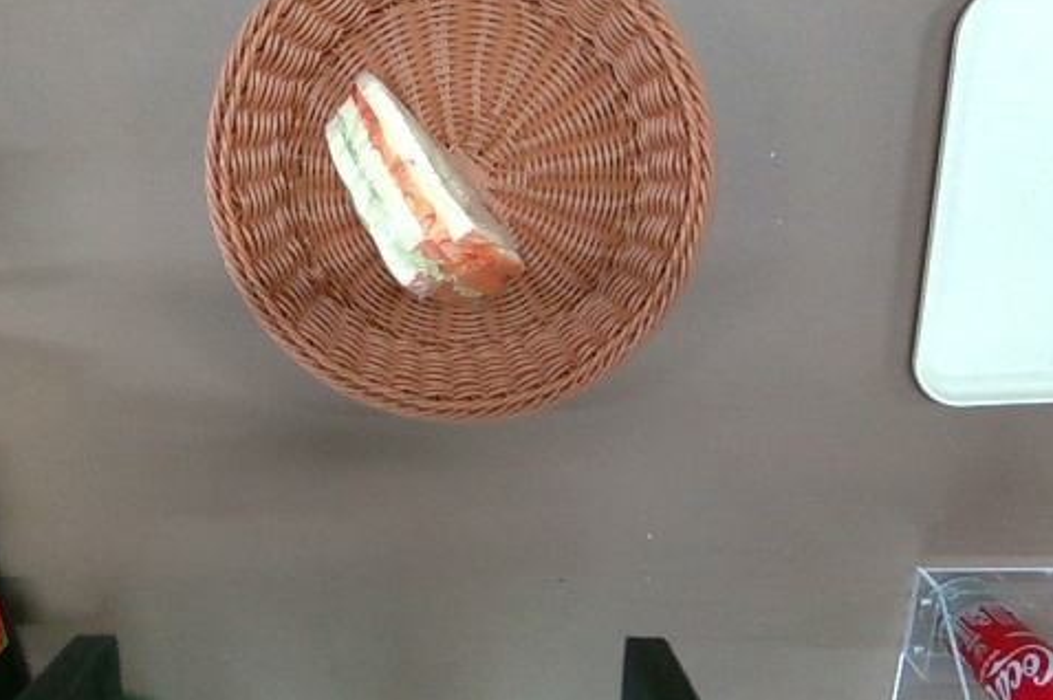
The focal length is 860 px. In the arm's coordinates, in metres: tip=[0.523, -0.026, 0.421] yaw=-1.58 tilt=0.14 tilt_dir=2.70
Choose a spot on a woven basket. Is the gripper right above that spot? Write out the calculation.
Woven basket: at (540, 62)
Where the gripper would land: (455, 274)
Offset right in the image ≈ 0.052 m
Offset up in the image ≈ 0.131 m
Image right, in the arm's axes = (cos(yaw), sin(yaw)) = (cos(-1.58), sin(-1.58)) = (-0.009, -1.000)
Image up, in the arm's axes = (-sin(yaw), cos(yaw)) = (1.000, -0.009)
Move = offset right × image right + offset up × image up = 0.052 × (-0.009, -1.000) + 0.131 × (1.000, -0.009) = (0.131, -0.053) m
Goal = tip + move = (0.523, -0.026) + (0.131, -0.053) = (0.654, -0.079) m
Distance to move = √(0.131² + (-0.053)²) = 0.141 m
Lined up (within 0.02 m)? 0.141 ≥ 0.02, so no
